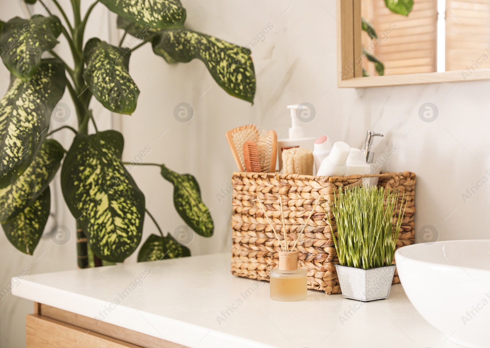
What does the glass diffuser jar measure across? about 5.9 cm
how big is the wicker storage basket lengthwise about 31.7 cm
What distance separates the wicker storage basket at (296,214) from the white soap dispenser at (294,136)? about 16.9 cm
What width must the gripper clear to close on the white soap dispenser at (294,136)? about 6.7 cm
